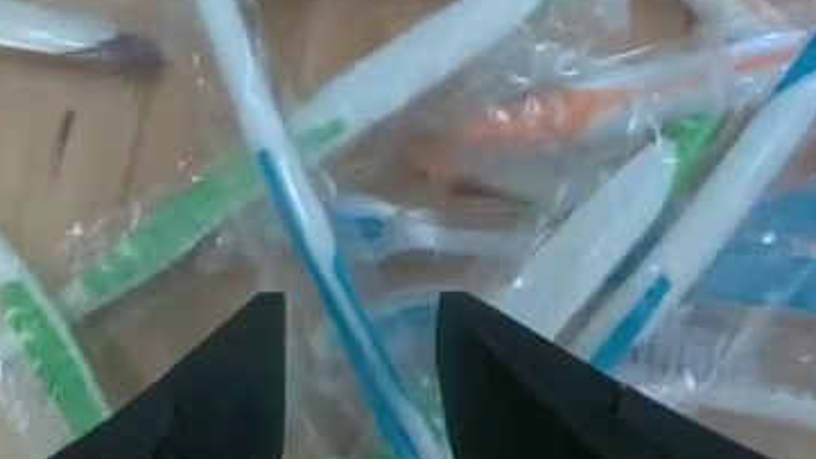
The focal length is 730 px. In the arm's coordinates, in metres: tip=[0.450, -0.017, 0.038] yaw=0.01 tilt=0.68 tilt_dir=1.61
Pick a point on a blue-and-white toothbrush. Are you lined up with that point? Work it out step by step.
Blue-and-white toothbrush: at (290, 204)
Going straight down, the gripper lands at: (365, 346)
Gap right in the image ≈ -0.013 m
Gap up in the image ≈ 0.024 m
Image right, in the arm's axes = (cos(yaw), sin(yaw)) = (cos(0.01), sin(0.01)) = (1.000, 0.010)
Image up, in the arm's axes = (-sin(yaw), cos(yaw)) = (-0.010, 1.000)
Move = gap right * image right + gap up * image up = -0.013 * (1.000, 0.010) + 0.024 * (-0.010, 1.000) = (-0.013, 0.024) m
Goal = tip + move = (0.450, -0.017) + (-0.013, 0.024) = (0.437, 0.007) m
Length of the move = sqrt((-0.013)^2 + 0.024^2) = 0.027 m
Lined up (within 0.02 m)? 0.027 >= 0.02, so no
